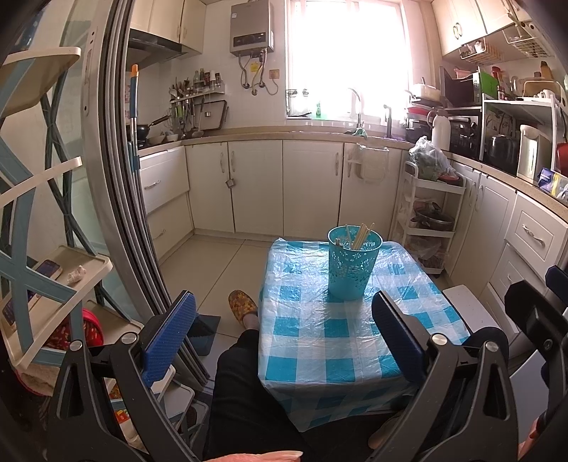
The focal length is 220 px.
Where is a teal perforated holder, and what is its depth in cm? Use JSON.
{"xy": [354, 263], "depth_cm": 46.5}
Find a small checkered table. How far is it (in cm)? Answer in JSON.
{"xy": [341, 341], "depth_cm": 41.0}
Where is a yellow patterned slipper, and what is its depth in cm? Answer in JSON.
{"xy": [242, 302], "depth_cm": 94.0}
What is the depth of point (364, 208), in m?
1.333
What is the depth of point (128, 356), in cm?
5.5
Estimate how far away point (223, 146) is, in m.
1.333
